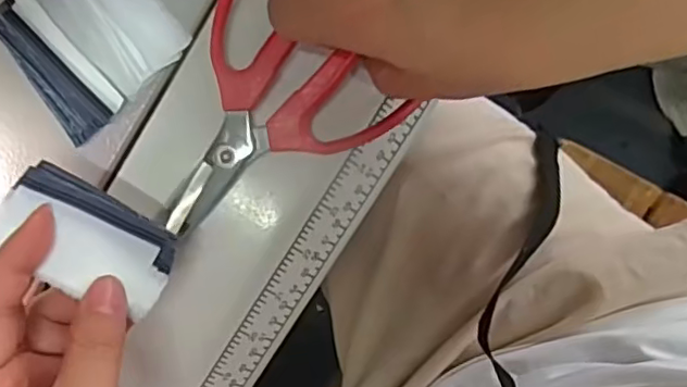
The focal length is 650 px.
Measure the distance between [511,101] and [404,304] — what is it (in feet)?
2.28

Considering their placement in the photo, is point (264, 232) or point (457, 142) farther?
point (457, 142)

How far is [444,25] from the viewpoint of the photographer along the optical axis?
0.747 ft

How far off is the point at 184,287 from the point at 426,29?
0.17 meters

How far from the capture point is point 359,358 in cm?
52.4

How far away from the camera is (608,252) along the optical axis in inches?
18.33

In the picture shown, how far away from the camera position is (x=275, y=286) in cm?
33.0

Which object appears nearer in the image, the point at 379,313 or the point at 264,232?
the point at 264,232

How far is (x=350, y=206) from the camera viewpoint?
33.9cm

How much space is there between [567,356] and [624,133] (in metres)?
0.75

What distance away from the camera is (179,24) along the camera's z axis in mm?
316

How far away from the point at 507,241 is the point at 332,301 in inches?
5.63

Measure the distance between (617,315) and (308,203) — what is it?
0.856 ft

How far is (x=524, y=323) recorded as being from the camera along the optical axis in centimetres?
46.9

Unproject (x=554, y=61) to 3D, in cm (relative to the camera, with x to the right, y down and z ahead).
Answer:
(6.4, -4.1, 22.8)

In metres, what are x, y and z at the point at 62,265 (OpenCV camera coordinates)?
(-0.121, 0.031, 0.264)

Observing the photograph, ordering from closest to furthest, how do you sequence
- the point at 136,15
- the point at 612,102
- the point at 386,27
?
the point at 386,27
the point at 136,15
the point at 612,102

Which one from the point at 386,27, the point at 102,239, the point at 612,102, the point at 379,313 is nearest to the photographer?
the point at 386,27

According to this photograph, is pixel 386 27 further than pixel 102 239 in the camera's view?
No

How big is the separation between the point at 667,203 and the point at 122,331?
539mm

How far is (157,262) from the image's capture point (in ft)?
0.90

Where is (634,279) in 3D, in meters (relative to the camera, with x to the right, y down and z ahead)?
(0.179, 0.057, 0.457)

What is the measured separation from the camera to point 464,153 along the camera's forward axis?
46.7cm
